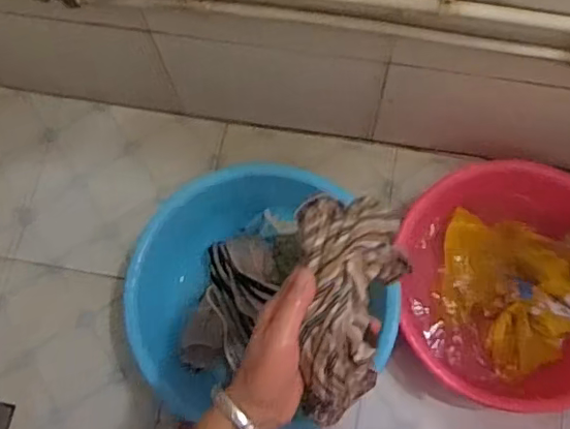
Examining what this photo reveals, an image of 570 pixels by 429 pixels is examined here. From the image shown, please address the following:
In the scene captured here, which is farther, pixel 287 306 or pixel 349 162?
pixel 349 162

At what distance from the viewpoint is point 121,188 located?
1.004 meters

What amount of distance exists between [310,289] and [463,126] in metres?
0.642

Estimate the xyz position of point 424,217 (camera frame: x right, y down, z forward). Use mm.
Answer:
(201, 4, 859)

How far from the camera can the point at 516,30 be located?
0.669m

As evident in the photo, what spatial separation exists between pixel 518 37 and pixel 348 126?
35.2 cm

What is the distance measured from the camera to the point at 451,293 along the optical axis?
876mm

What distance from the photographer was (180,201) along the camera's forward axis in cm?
85.2

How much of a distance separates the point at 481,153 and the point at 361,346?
0.636 m

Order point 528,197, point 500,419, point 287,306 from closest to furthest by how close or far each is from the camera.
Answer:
point 287,306, point 500,419, point 528,197

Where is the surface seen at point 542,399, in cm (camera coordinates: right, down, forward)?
(34.7, 24.9, 80.0)

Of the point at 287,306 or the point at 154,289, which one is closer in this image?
the point at 287,306

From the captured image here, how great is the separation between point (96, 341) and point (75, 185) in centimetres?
28.5

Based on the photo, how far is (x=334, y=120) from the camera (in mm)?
988

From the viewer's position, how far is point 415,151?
1001 mm

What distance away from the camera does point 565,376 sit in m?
0.820

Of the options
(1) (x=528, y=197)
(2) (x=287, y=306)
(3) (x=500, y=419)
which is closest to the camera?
(2) (x=287, y=306)

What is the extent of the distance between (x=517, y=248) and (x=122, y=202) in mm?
634

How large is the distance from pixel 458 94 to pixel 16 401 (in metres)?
0.848

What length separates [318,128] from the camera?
3.284 ft

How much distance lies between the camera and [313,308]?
0.443 metres

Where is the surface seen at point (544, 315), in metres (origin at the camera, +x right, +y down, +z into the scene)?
(0.372, 0.145, 0.851)

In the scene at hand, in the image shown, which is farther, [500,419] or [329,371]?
[500,419]
